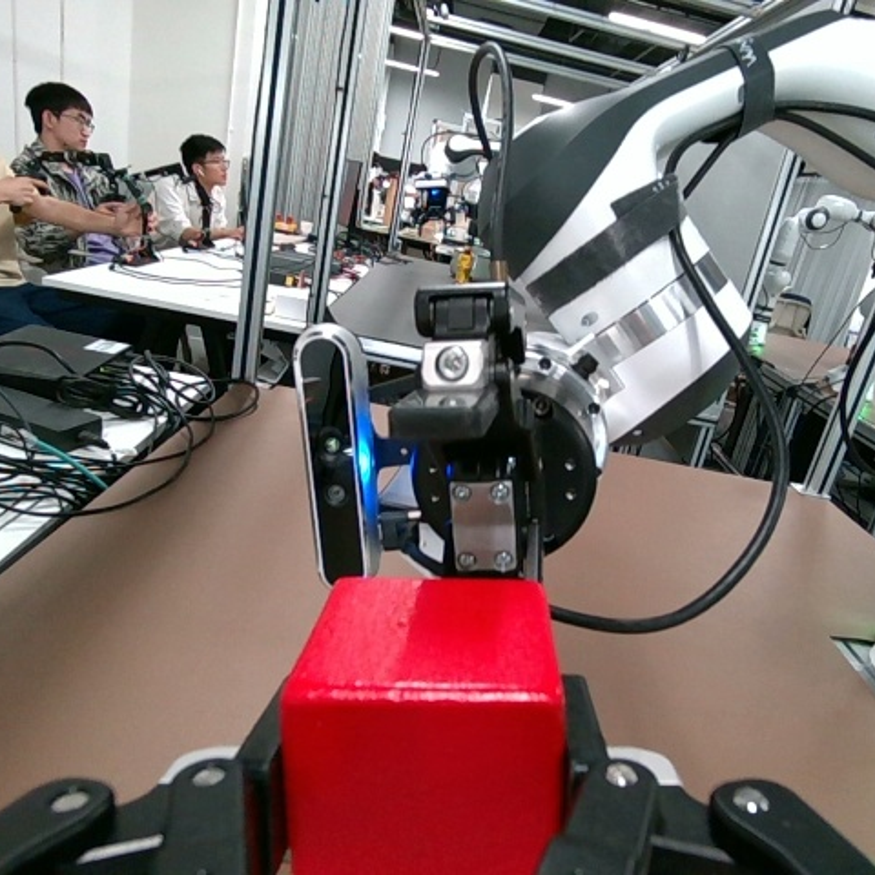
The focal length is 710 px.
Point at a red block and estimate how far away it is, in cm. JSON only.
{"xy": [422, 697], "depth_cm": 11.4}
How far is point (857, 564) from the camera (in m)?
1.174
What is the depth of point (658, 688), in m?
0.741
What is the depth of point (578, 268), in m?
0.369
